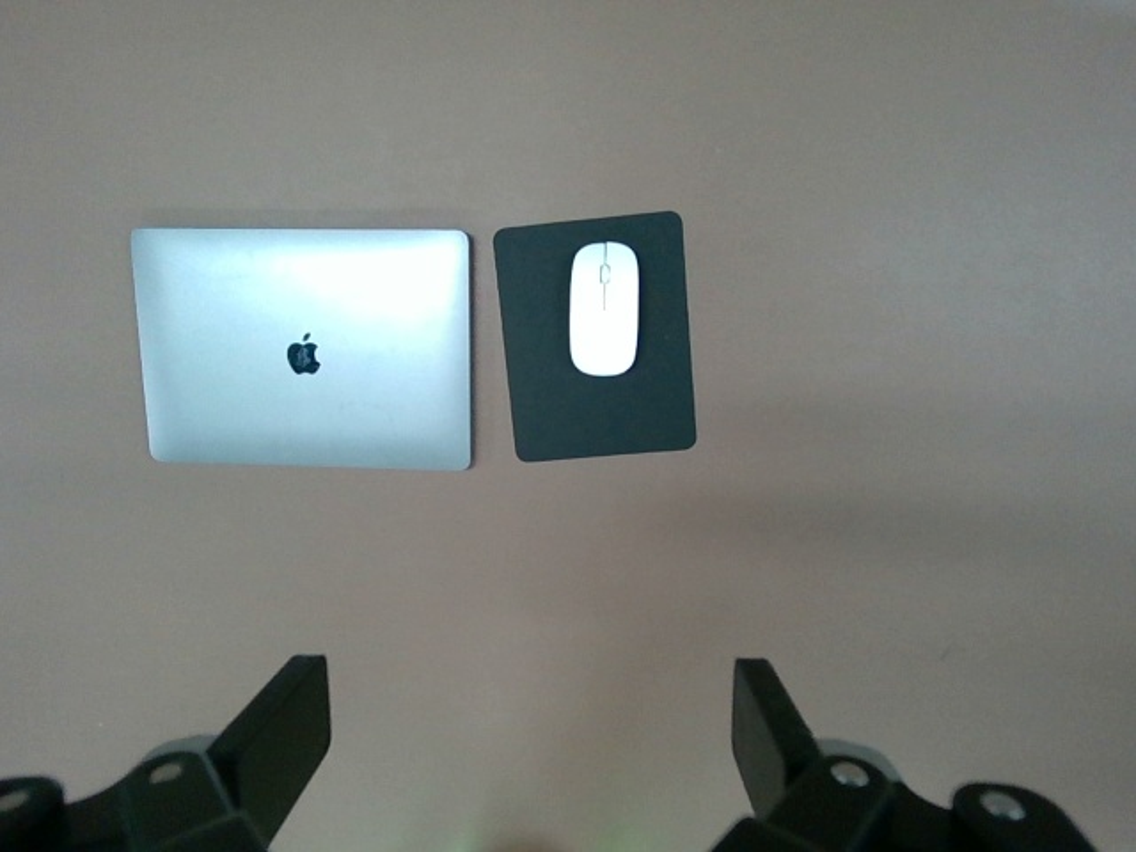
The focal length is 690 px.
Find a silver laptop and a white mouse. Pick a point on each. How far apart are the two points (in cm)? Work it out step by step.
Silver laptop: pixel (302, 347), depth ≈ 61.5 cm
White mouse: pixel (606, 267), depth ≈ 58.2 cm
Offset across the image ≈ 27.8 cm
Depth offset = 61.5 - 58.2 = 3.3 cm
Straight-line distance = √(offset across the image² + depth offset²) = √(27.8² + 3.3²) = 28.0 cm
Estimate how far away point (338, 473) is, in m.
0.643
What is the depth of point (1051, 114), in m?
0.564
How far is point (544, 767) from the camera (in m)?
0.685
